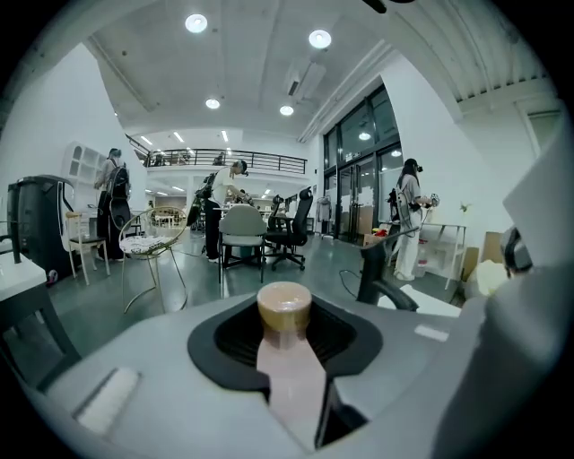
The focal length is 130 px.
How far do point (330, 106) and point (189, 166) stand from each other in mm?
5783

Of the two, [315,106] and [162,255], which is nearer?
[162,255]

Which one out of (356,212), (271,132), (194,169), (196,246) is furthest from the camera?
(271,132)

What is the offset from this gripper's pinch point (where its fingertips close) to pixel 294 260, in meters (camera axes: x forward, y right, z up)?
(1.719, 0.132, -0.406)

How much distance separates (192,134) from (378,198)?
7.850m

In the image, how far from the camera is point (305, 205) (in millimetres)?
1875

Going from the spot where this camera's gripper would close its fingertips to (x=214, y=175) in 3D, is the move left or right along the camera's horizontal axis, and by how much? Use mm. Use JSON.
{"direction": "left", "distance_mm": 987}

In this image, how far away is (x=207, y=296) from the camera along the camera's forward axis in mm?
1002

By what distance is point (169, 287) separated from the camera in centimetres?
100.6

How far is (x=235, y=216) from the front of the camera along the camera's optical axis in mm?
1140

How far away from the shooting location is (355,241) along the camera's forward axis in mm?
3782

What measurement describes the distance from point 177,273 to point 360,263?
2.653 meters

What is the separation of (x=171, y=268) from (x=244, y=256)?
3.343 feet

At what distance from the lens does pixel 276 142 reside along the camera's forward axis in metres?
5.689

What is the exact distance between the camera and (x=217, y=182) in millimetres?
1638

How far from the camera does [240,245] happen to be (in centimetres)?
126.1

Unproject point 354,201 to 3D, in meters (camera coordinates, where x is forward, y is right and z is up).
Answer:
(3.797, 2.132, 0.791)

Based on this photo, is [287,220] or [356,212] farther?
[356,212]

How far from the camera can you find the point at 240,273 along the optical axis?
151.9 centimetres

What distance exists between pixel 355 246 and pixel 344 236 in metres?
0.951

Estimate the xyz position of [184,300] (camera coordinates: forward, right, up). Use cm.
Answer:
(87.7, -82.0, -60.5)

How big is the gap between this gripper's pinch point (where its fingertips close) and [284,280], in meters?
1.438

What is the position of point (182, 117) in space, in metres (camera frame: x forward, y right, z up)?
(3.970, -4.348, 4.680)

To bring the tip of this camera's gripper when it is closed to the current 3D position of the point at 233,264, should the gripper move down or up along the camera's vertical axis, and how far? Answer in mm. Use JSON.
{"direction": "down", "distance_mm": 435}

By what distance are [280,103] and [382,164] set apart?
14.475 ft

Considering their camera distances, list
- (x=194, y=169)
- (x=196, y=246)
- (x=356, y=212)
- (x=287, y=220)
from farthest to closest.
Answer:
(x=194, y=169) > (x=356, y=212) > (x=196, y=246) > (x=287, y=220)

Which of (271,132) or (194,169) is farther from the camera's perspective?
(271,132)
